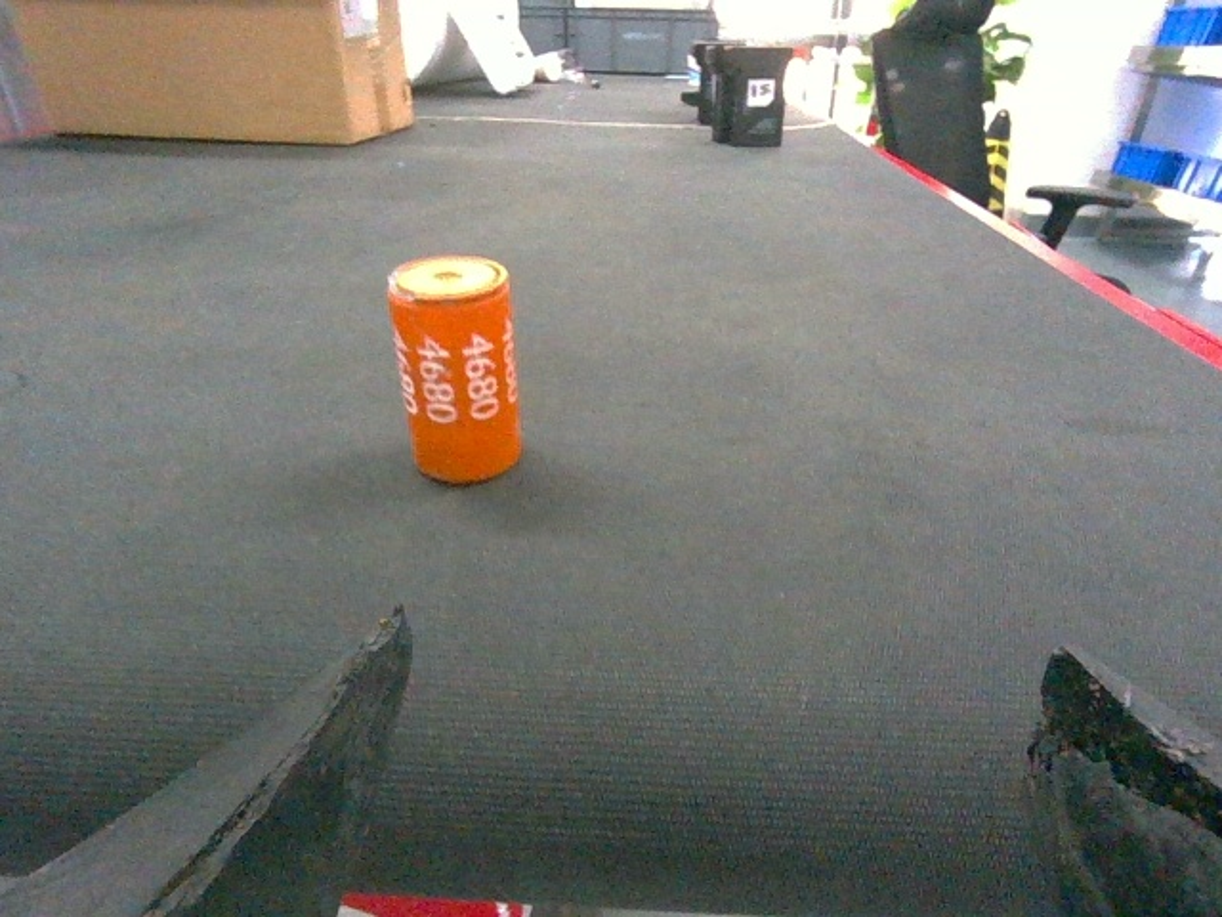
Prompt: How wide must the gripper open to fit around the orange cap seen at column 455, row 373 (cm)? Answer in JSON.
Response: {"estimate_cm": 4.5}

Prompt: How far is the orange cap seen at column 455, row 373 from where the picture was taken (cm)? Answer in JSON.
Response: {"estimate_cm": 29.3}

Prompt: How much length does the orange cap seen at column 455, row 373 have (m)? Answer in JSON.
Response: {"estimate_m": 0.091}

